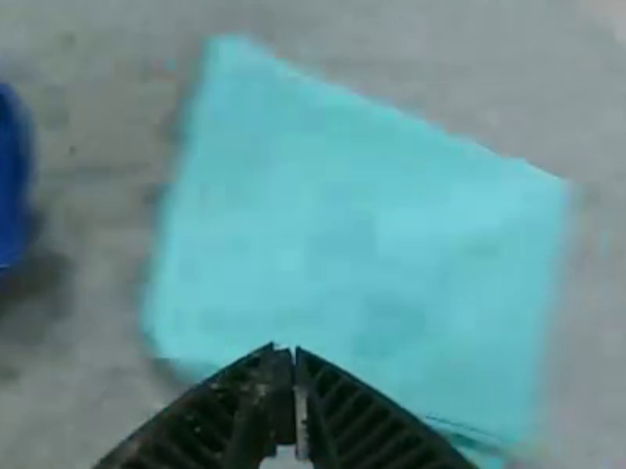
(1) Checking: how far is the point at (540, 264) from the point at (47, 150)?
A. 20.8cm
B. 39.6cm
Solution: A. 20.8cm
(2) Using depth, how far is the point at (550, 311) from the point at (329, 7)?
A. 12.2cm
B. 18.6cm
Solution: B. 18.6cm
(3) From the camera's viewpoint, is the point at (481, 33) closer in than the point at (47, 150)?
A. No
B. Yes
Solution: A. No
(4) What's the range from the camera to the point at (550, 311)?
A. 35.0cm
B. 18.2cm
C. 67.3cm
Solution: A. 35.0cm
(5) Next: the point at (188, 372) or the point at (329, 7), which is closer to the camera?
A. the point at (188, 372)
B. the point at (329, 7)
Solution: A. the point at (188, 372)
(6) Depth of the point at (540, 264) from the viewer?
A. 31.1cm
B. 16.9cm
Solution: A. 31.1cm
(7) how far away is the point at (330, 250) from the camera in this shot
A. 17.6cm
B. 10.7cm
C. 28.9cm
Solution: C. 28.9cm
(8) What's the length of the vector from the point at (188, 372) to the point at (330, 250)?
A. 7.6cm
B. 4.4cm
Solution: A. 7.6cm
